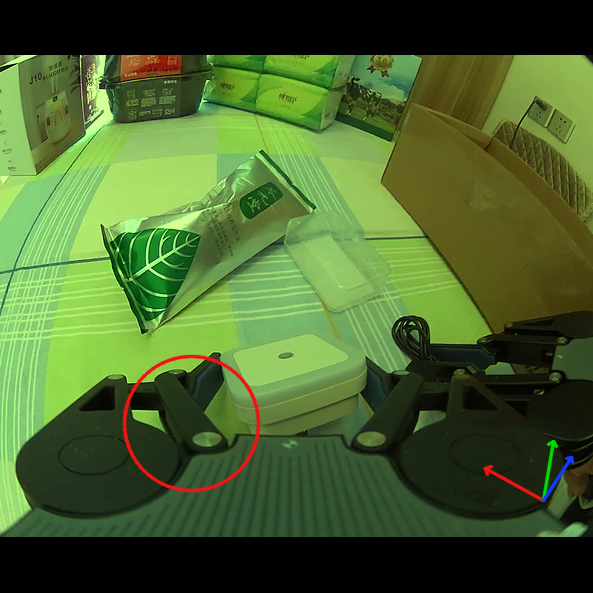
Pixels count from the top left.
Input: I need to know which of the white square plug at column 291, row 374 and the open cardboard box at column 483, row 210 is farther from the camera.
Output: The open cardboard box is farther.
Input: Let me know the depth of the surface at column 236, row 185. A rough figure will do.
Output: About 208 mm.
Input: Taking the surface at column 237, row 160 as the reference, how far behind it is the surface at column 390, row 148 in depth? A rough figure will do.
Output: Roughly 146 mm.
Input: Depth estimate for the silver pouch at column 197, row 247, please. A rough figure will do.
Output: About 181 mm from the camera.
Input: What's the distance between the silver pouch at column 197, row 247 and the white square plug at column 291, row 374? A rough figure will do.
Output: roughly 117 mm
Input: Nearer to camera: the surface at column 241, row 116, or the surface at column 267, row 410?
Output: The surface at column 267, row 410, by the look of it.
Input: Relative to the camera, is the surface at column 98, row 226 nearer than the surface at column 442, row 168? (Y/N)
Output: Y
